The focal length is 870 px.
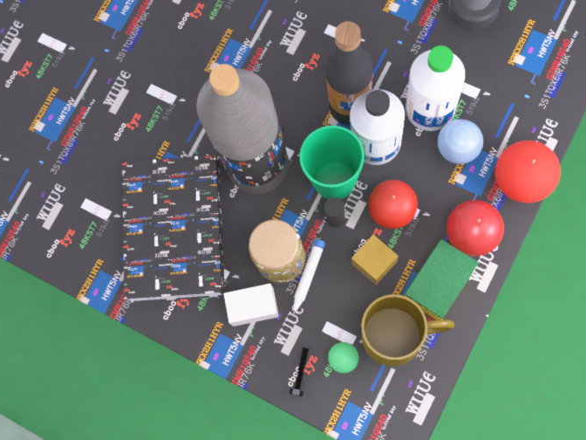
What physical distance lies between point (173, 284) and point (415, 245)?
330mm

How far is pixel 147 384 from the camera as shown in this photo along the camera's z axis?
1.838 meters

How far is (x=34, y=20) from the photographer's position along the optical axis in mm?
1308

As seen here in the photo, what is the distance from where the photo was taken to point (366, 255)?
1.139 meters

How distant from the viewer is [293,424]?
179.5 centimetres

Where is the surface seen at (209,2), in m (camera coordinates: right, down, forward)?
(-0.124, -0.325, 1.291)

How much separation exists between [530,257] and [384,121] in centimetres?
86.3

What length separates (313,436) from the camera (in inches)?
70.32

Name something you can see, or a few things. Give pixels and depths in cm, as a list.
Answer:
- cup (332, 161): 121.0 cm
- jar (276, 250): 108.6 cm
- ball (459, 141): 114.9 cm
- book (173, 229): 117.7 cm

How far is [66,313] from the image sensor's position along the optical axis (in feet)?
6.194

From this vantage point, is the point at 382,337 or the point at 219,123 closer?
the point at 219,123

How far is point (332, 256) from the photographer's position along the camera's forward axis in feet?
3.890

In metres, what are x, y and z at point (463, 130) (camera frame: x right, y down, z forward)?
(0.224, -0.118, 1.151)

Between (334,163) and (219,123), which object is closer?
(219,123)

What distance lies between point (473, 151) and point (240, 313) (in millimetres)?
375

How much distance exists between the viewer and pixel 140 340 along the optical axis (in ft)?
6.106

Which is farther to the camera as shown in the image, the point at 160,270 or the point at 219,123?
the point at 160,270

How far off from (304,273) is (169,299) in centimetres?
19.0
